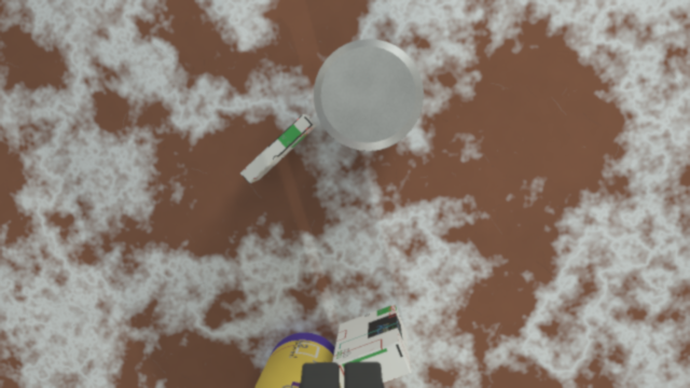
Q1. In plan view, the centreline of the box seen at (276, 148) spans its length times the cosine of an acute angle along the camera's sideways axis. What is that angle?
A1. Approximately 43°

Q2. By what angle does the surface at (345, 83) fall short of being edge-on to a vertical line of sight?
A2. Approximately 90°

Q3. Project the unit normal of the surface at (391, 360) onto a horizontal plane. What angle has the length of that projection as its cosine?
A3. Approximately 90°

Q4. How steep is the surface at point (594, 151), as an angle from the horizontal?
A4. Approximately 0°

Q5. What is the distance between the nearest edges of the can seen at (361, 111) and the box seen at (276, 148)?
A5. Approximately 1.5 cm

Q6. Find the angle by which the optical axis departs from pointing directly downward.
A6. Approximately 8°

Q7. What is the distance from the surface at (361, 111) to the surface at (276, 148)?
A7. Approximately 12.0 cm

